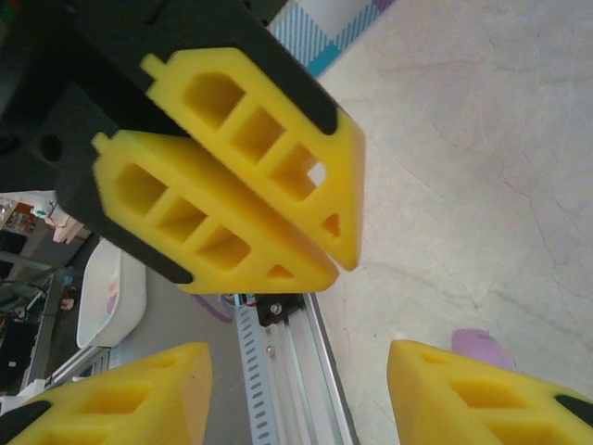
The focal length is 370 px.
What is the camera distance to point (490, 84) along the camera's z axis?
369 mm

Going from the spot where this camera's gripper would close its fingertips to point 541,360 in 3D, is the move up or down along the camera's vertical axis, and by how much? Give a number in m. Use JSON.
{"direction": "down", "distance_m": 0.063}

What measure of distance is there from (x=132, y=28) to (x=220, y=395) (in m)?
0.490

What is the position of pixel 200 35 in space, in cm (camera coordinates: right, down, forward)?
(-1.7, -3.5, 6.8)

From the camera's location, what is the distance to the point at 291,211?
82 millimetres

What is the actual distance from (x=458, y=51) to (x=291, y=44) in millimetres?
297

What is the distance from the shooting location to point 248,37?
0.222ft

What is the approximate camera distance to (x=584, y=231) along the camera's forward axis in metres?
0.271

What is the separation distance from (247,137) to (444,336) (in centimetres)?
29.5

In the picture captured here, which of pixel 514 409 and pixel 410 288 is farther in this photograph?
pixel 410 288

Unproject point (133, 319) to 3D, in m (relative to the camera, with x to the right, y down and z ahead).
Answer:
(-0.293, 0.177, 0.670)

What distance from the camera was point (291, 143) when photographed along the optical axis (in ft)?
0.249

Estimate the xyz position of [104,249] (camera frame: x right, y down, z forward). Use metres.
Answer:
(-0.429, 0.059, 0.826)

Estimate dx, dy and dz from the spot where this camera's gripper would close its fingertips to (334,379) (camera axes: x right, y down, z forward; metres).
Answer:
(0.042, 0.123, 0.274)

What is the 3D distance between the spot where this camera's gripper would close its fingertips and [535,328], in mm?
256

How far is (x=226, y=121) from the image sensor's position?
0.075 meters

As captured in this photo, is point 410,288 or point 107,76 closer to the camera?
point 107,76

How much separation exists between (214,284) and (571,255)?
0.291 metres

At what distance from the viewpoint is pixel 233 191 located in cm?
9.0

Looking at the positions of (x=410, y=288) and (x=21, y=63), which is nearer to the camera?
(x=21, y=63)

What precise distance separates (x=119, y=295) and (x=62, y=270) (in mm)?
3076

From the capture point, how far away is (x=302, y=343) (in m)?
0.413

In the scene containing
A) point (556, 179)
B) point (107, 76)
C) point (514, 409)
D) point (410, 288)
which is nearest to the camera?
point (514, 409)

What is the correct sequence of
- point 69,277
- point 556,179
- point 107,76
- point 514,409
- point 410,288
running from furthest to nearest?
point 69,277 → point 410,288 → point 556,179 → point 107,76 → point 514,409

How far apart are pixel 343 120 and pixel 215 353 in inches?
19.73

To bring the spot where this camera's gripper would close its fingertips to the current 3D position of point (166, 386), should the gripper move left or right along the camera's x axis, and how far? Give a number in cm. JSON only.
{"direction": "left", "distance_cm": 2.5}

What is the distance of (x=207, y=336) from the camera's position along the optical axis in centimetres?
54.2
